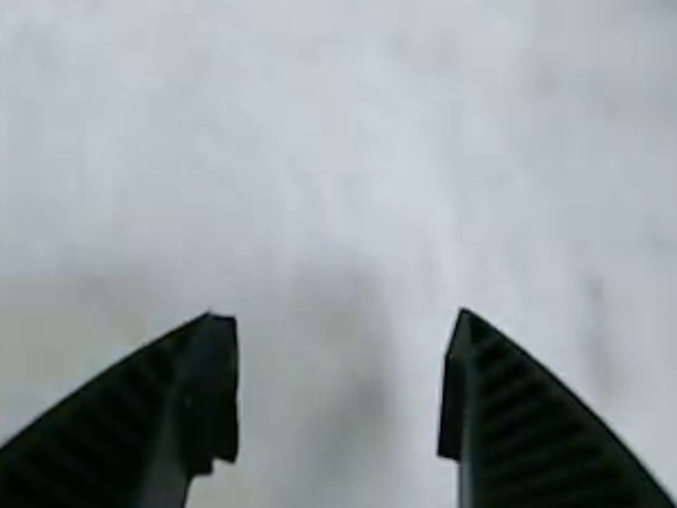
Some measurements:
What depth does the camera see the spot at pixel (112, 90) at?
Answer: ~14.4 centimetres
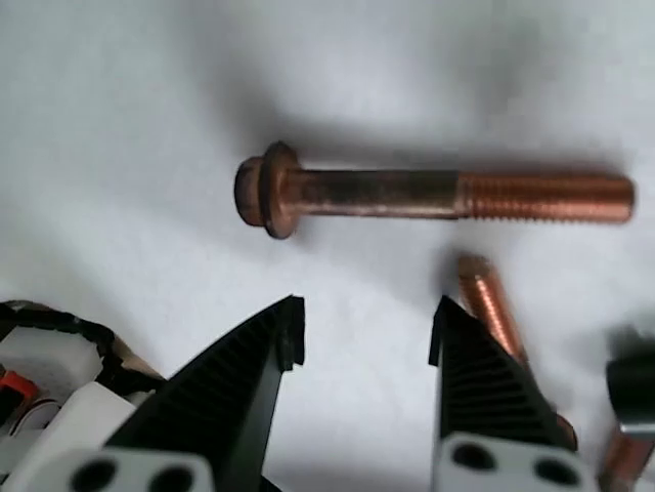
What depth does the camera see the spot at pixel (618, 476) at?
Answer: ~13.4 centimetres
